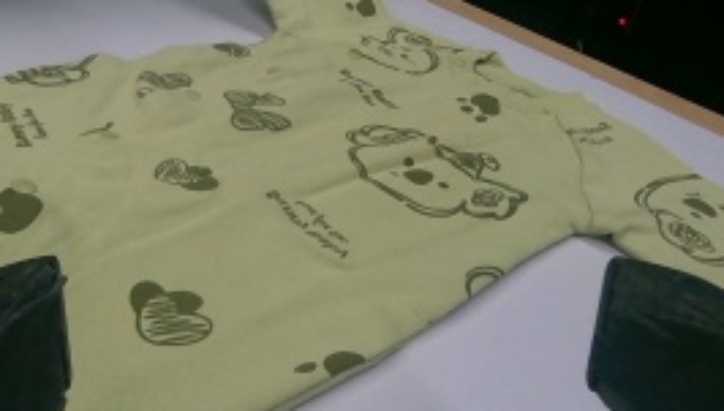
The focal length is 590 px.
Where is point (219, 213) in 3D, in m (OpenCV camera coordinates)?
(-0.059, 0.003, 0.238)

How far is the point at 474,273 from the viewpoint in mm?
238

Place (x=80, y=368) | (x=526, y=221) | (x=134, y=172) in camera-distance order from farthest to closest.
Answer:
(x=526, y=221)
(x=134, y=172)
(x=80, y=368)

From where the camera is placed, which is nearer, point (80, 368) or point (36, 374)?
point (36, 374)

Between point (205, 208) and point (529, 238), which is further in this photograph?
point (529, 238)

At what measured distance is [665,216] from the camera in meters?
0.31

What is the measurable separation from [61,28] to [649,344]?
0.39m

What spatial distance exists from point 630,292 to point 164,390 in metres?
0.13

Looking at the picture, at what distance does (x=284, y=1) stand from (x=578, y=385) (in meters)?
0.34

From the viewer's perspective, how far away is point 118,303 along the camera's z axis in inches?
7.41

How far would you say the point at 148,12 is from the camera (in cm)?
42.0

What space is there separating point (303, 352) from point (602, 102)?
0.32 metres

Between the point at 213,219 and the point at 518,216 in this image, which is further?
the point at 518,216

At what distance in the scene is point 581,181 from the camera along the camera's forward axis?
0.32 metres

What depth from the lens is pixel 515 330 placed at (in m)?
0.22

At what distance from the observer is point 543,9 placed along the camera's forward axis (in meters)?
1.79

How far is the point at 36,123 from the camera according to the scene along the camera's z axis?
0.27 metres

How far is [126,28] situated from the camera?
1.275ft

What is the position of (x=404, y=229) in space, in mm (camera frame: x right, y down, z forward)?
(17, 11, 256)

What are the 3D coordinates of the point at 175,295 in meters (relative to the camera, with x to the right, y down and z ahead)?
(-0.065, 0.031, 0.197)

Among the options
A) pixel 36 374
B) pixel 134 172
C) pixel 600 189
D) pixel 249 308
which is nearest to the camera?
pixel 36 374

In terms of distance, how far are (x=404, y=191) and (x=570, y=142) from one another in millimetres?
122

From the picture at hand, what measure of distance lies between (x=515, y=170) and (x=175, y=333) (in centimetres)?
20.0
